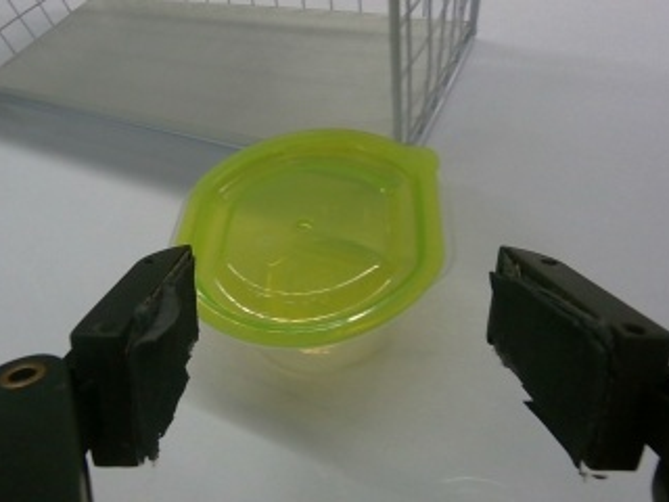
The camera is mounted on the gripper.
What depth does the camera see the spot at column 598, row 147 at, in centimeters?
26.0 centimeters.
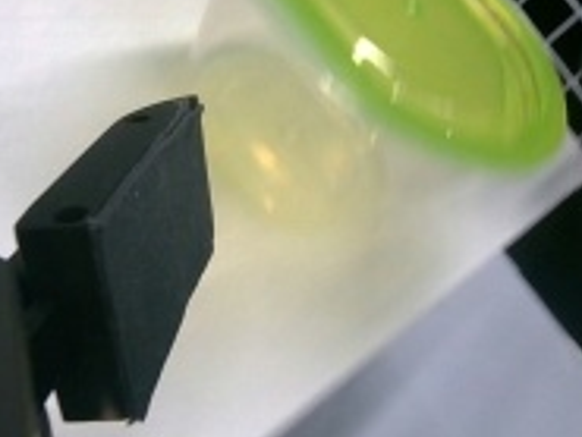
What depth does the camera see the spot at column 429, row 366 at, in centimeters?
49.3 centimeters.
